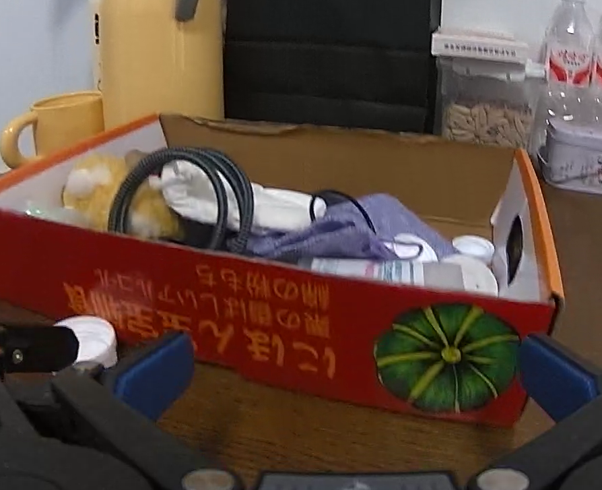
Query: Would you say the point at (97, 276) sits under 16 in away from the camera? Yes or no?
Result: Yes
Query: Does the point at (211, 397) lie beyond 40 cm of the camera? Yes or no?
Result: No
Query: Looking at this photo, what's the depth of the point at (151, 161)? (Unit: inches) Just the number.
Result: 10.9
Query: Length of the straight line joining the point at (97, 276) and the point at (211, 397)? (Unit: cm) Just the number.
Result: 8.1
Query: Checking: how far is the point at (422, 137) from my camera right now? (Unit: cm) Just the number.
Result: 37.8
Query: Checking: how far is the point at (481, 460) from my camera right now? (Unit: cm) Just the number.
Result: 18.6
